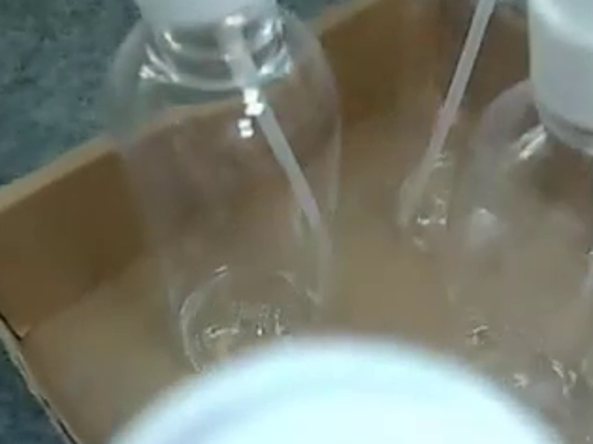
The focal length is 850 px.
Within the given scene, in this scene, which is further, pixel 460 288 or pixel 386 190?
pixel 386 190

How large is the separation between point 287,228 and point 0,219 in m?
0.068

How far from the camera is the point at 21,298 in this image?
21.1 cm

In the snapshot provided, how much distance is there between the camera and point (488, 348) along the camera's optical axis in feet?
0.689

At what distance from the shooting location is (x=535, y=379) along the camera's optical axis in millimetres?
205

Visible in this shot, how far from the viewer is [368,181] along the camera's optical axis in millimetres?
244

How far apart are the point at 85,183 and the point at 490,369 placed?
0.107 m

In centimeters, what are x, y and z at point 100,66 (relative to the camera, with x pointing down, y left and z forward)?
(-4.9, 6.1, 27.9)

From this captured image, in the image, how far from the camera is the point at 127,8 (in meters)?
0.295

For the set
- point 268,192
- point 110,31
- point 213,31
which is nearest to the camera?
point 213,31

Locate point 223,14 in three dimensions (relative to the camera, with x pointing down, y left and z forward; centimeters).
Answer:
(-2.9, 1.0, 12.2)

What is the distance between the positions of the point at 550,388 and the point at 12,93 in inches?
7.23

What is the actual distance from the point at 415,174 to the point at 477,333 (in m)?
0.053

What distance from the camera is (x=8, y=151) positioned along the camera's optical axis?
0.260 meters

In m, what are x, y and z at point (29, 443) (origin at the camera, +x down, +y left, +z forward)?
(0.053, 0.063, 0.205)

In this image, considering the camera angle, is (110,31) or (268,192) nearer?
(268,192)

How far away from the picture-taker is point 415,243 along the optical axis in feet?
0.758

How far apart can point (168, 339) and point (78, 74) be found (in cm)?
10.3

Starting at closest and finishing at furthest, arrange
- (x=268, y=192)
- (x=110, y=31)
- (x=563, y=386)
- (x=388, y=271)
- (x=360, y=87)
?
(x=268, y=192), (x=563, y=386), (x=388, y=271), (x=360, y=87), (x=110, y=31)

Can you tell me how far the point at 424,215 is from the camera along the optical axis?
9.20 inches

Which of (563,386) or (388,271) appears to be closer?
(563,386)

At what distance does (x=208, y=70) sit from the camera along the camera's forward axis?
13.4cm

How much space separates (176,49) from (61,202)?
0.262ft
